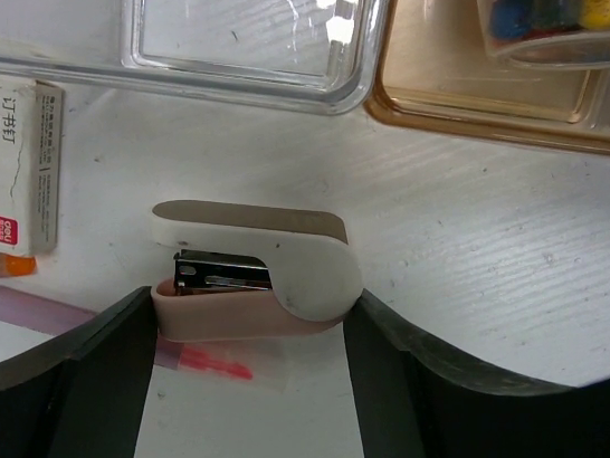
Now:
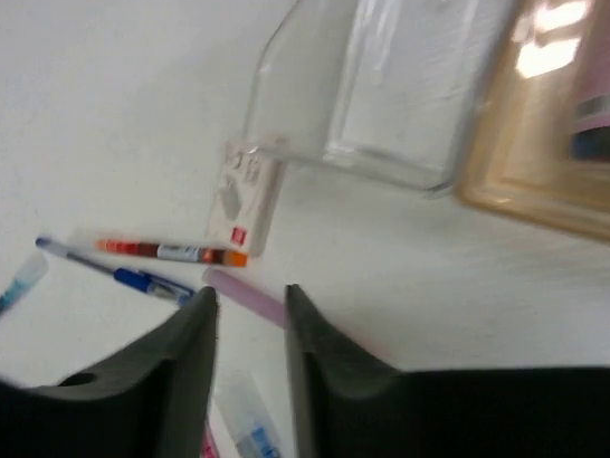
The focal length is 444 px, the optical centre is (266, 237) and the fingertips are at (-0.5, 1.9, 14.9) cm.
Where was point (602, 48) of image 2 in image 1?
out of view
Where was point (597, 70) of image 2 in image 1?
out of view
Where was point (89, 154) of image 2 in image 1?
out of view
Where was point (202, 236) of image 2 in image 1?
out of view
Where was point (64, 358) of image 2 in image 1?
out of view
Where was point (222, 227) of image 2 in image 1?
out of view
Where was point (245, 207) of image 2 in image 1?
[4, 181]
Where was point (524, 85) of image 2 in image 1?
out of view
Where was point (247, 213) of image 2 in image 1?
[11, 192]
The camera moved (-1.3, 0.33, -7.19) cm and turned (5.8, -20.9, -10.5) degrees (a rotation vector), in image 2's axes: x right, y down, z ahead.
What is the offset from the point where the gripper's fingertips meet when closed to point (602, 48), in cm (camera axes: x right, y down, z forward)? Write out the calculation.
Same point in image 1: out of view, so can't triangulate
Estimated depth ≈ 13.7 cm
Right of the camera = (x - centre x) × depth / focal length = (602 - 266) × 13.7 / 444 = 10.4 cm
Down from the camera = (y - centre y) × depth / focal length = (48 - 237) × 13.7 / 444 = -5.8 cm
From the fingertips = (right, down, depth) - fingertips = (10.4, -5.8, 13.7) - (-0.5, 1.9, 14.9) = (10.9, -7.7, -1.2) cm
Between the fingers? no
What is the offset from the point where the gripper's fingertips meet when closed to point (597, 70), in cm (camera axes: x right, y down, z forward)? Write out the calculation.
Same point in image 1: out of view, so can't triangulate
Estimated depth ≈ 13.8 cm
Right of the camera ≈ 10.4 cm
Down from the camera ≈ -5.3 cm
From the fingertips = (right, down, depth) - fingertips = (10.4, -5.3, 13.8) - (-0.5, 1.9, 14.9) = (10.9, -7.2, -1.1) cm
Between the fingers? no
